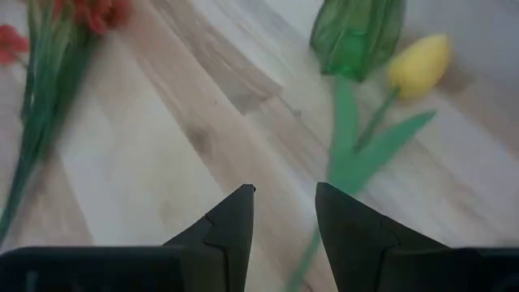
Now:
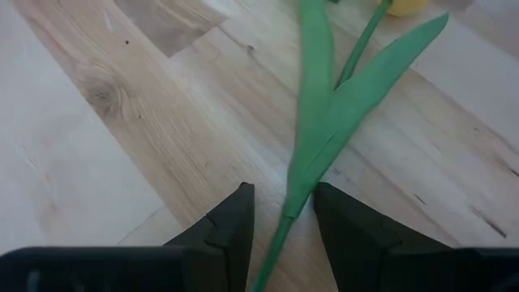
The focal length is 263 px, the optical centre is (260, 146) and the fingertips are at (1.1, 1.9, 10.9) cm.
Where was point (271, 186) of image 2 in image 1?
[307, 209]
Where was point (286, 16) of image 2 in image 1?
[324, 91]
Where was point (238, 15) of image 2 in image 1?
[289, 86]
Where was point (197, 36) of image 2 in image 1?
[261, 101]
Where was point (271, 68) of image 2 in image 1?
[312, 128]
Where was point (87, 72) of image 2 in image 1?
[188, 121]
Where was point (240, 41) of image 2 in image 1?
[291, 107]
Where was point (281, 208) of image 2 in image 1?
[312, 224]
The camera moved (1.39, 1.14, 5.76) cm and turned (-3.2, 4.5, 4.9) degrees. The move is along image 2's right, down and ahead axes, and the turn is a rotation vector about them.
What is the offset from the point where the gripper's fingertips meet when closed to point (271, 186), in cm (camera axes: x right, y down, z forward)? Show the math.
Same point in image 1: (307, 209)
Lens distortion: small
With the camera's turn undone = (307, 209) rotated by (3.2, -4.5, -4.9) degrees = (290, 190)
Shift in x = 290 - 271 = 19 px
Pixels from centre = 290 - 260 = 30 px
Depth = (focal length * move right - pixels from centre * move ahead) / shift = (263 * 1.39 - 30 * 5.76) / 19 = (365.57 - 172.8) / 19 = 192.77 / 19 = 10.1 cm
Right of the camera = (x - centre x) * depth / focal length = (271 - 260) * 10.1 / 263 = 0.4 cm
Down from the camera = (y - centre y) * depth / focal length = (186 - 146) * 10.1 / 263 = 1.5 cm
Offset = (right, down, depth) - fingertips = (0.4, 1.5, 10.1) - (1.1, 1.9, 10.9) = (-0.7, -0.4, -0.8) cm
Between the fingers? yes
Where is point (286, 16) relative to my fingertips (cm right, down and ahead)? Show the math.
Same point in image 1: (324, 91)
Lens distortion: small
With the camera's turn undone = (324, 91) rotated by (3.2, -4.5, -4.9) degrees = (298, 72)
Shift in y = 72 - 16 = 56 px
Pixels from centre = 72 - 146 = -74 px
Depth = (focal length * move down - pixels from centre * move ahead) / shift = (263 * 1.14 - (-74) * 5.76) / 56 = (299.82 - (-426.24)) / 56 = 726.06 / 56 = 13.0 cm
Right of the camera = (x - centre x) * depth / focal length = (286 - 260) * 13.0 / 263 = 1.3 cm
Down from the camera = (y - centre y) * depth / focal length = (16 - 146) * 13.0 / 263 = -6.4 cm
Offset = (right, down, depth) - fingertips = (1.3, -6.4, 13.0) - (1.1, 1.9, 10.9) = (0.2, -8.3, 2.1) cm
Between the fingers? no
